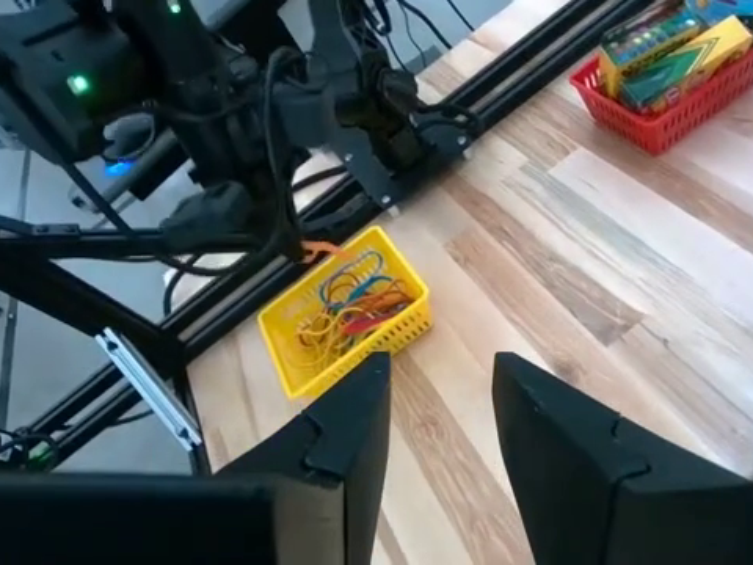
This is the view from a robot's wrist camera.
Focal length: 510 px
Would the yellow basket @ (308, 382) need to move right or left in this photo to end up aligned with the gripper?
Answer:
Right.
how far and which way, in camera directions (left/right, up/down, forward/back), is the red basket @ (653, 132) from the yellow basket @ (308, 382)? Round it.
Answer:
Right: 12 inches, up: 9 inches and back: 2 inches.
